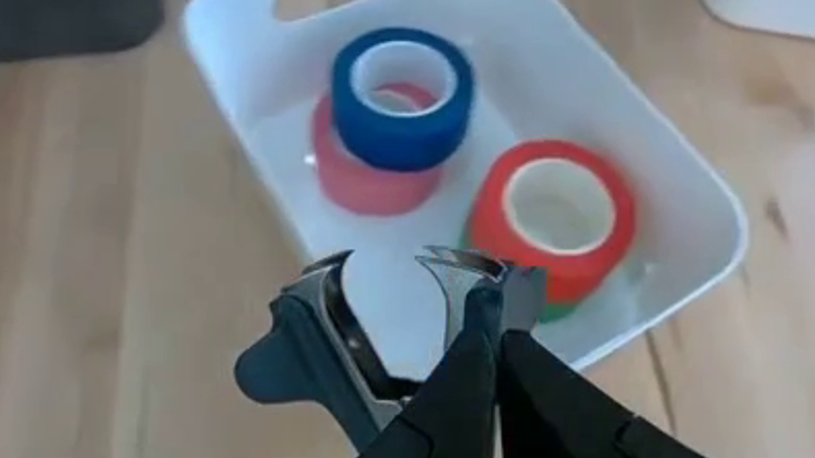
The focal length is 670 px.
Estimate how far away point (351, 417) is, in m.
0.14
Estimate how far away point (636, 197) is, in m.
0.27
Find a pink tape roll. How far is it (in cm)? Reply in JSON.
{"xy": [372, 192], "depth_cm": 28.9}
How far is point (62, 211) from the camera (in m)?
0.29
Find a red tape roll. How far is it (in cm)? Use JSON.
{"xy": [556, 205], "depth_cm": 26.4}
